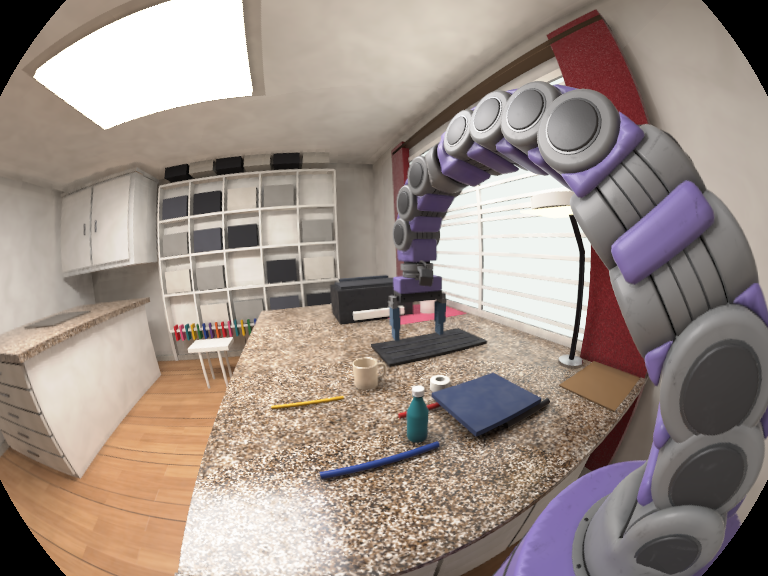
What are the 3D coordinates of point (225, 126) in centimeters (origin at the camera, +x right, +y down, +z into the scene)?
(-151.4, -154.2, 180.5)

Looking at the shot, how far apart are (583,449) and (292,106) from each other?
270.2 centimetres

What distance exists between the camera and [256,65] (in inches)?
43.35

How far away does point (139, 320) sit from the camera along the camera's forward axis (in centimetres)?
210.2

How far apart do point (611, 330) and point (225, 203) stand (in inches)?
146.56

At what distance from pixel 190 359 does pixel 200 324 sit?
0.828m

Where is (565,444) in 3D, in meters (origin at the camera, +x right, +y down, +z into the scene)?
(0.473, 0.408, 0.469)

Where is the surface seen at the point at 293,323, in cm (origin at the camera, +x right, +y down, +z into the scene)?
(-64.5, 25.3, 175.5)

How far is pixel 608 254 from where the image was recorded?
133 mm

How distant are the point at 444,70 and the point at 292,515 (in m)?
2.323

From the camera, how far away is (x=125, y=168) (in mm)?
1778

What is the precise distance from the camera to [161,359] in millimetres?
2802

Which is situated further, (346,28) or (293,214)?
(293,214)

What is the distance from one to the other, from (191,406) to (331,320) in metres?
1.839

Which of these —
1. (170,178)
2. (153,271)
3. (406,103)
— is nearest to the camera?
(406,103)

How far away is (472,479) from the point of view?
1.441 feet

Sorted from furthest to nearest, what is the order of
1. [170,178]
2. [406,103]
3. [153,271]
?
[153,271], [170,178], [406,103]

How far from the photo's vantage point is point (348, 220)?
3637 mm

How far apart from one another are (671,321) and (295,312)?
7.237 feet

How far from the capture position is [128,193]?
5.959ft

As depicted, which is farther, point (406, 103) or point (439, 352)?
point (406, 103)

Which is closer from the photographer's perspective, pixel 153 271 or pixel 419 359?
pixel 419 359

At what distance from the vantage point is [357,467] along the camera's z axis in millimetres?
490
